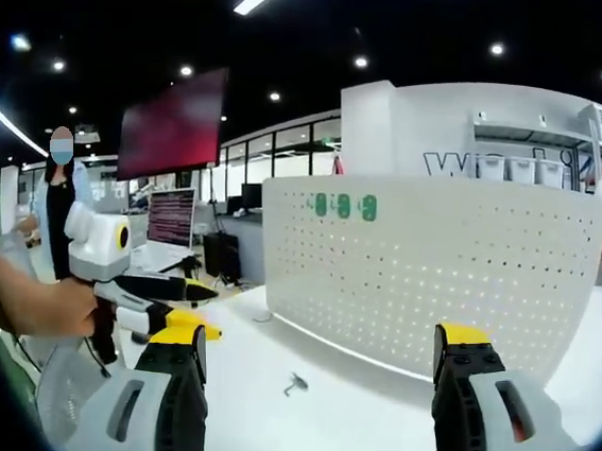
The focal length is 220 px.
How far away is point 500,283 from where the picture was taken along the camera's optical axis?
220 mm

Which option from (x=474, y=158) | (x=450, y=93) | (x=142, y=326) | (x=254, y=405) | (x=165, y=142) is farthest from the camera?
(x=450, y=93)

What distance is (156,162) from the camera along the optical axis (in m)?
0.68

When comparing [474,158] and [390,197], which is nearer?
[390,197]

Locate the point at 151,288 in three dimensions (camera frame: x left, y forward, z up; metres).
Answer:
(0.183, 0.221, -0.075)

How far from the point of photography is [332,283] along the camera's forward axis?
17.25 inches

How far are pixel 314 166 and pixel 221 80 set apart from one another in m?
3.55

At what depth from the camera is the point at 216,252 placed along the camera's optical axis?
2.62 metres

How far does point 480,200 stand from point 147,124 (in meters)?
1.04

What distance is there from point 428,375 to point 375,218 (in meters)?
0.32

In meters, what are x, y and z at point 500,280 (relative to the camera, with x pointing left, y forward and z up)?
(-0.285, 0.220, -0.082)

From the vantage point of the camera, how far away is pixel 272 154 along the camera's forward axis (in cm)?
465.9

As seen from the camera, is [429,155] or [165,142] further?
[429,155]

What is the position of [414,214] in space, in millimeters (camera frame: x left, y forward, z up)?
(-172, 311, 16)

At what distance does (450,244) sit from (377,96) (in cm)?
279.4

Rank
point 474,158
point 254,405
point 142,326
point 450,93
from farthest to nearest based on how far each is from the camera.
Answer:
point 450,93
point 474,158
point 254,405
point 142,326

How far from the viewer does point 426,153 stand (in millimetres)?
2311

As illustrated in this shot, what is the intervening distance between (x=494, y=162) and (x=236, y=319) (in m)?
2.22

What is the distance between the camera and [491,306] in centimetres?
23.0

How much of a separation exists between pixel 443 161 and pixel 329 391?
268.1cm

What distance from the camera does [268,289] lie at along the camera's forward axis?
595 mm

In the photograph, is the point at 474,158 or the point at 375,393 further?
the point at 474,158

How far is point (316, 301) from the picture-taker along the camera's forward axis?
1.557 ft
